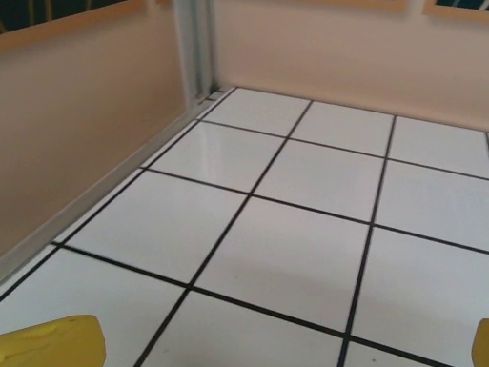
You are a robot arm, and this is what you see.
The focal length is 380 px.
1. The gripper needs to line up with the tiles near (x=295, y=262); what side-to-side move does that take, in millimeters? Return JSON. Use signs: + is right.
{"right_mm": 6}
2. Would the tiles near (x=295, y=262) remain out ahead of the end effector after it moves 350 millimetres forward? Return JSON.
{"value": false}
